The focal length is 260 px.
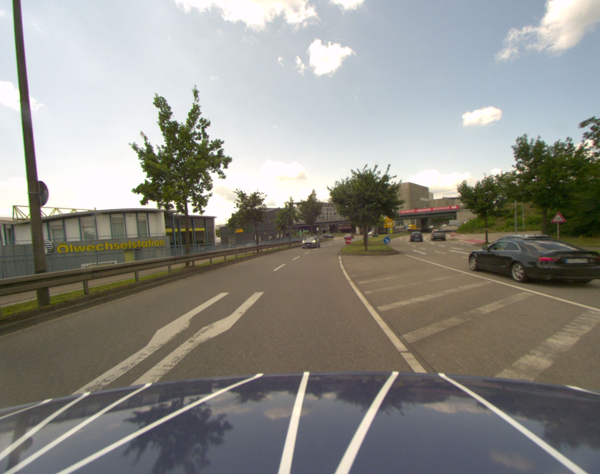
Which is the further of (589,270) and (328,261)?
(328,261)

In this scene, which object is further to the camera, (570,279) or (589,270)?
(570,279)

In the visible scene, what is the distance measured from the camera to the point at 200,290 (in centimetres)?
884

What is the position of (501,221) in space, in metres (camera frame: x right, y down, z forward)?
(47.32, -3.63, 60.44)

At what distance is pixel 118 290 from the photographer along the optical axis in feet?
28.1

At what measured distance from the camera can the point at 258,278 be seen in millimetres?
10860

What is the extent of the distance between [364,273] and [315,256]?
1026cm

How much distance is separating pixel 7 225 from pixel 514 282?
126 feet

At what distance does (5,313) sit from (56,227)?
24387 mm

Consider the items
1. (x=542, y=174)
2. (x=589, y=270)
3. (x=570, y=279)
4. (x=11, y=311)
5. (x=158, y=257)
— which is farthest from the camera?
(x=542, y=174)

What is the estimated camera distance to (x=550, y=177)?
18.9 m

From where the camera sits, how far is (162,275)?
11.9 metres

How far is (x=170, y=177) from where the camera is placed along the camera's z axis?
11.2 metres

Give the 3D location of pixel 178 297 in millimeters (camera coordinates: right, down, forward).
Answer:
(-3620, 1796, 7903)

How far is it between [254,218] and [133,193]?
12.9m

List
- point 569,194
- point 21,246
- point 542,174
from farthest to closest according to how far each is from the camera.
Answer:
point 21,246 → point 542,174 → point 569,194

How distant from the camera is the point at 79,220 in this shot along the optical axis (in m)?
25.2

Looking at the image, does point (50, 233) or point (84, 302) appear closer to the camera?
point (84, 302)

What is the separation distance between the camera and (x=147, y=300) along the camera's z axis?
756 centimetres

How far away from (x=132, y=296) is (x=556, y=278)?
11.4 m

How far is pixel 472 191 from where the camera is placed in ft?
103

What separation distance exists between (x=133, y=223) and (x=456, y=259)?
2982cm

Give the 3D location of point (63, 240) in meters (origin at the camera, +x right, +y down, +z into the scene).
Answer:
(-22.01, 0.38, 25.13)
